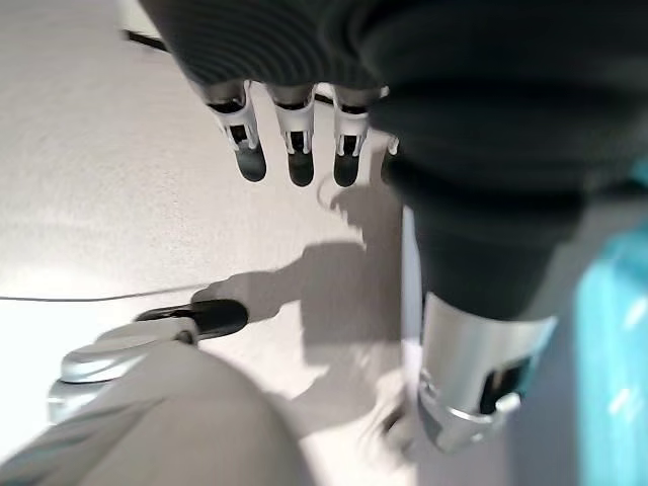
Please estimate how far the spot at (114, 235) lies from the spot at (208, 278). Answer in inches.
7.2 in
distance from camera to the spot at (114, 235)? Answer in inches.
23.4 in
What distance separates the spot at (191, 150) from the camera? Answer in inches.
26.2 in
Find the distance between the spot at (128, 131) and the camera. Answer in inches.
24.5 in
